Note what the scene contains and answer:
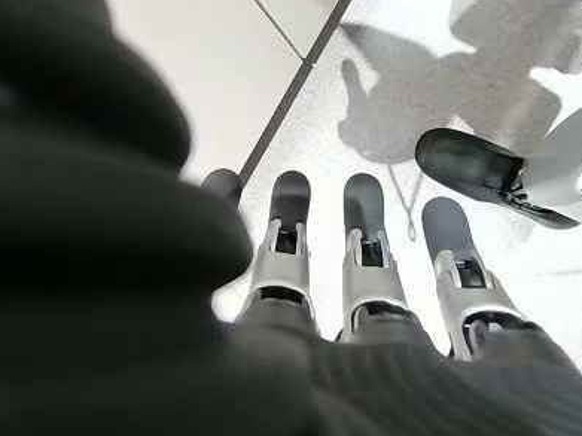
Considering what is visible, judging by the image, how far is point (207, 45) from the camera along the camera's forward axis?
0.308 metres

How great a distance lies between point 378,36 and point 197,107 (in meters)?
0.275

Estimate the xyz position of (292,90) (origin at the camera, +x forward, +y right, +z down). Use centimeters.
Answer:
(49.5, 0.2, -14.8)

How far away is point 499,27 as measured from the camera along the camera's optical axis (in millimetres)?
480

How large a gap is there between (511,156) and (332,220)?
0.660 ft

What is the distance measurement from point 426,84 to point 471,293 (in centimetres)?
45.7

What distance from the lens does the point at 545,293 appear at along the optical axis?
48.3cm

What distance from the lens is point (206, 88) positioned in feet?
1.098

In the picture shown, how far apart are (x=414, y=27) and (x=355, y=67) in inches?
3.19

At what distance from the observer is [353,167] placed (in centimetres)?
51.5

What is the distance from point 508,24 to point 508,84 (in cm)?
6.7

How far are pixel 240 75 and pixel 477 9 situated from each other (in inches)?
11.88

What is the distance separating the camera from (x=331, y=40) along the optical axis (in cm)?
51.3

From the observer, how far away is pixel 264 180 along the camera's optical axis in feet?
1.721

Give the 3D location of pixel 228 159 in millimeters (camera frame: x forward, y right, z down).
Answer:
(434, -63, -58)

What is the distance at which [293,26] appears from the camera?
400 mm

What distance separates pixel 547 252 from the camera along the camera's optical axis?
1.578ft

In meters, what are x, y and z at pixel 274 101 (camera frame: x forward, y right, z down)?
(0.451, -0.017, -0.122)
